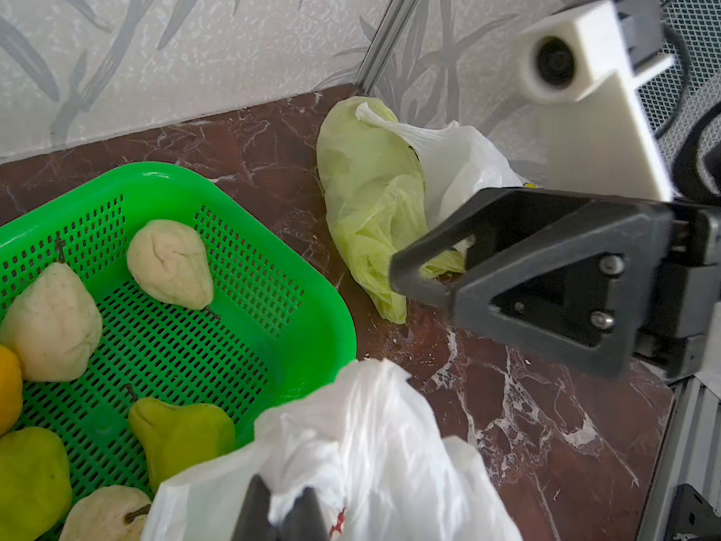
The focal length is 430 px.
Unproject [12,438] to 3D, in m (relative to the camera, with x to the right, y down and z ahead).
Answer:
(-0.231, 0.105, 0.250)

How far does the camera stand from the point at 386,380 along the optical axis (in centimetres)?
11.2

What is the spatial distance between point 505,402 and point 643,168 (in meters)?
0.410

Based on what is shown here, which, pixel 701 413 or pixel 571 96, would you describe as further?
pixel 701 413

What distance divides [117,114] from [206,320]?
0.981 feet

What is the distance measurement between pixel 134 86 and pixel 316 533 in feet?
1.867

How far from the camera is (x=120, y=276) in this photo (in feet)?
1.275

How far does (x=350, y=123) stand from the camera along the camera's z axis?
637 millimetres

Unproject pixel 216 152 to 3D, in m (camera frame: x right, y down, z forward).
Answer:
(-0.202, -0.154, 0.560)

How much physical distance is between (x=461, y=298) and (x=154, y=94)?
0.527 metres

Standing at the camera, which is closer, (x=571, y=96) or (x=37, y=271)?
(x=571, y=96)

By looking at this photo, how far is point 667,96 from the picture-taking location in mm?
594

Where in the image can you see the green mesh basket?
(268,242)

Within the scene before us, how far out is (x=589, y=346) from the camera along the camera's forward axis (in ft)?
0.628

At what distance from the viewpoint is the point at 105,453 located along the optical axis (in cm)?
31.1

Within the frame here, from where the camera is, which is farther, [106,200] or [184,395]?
[184,395]

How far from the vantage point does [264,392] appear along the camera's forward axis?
406mm

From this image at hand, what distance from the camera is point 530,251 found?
0.177 metres
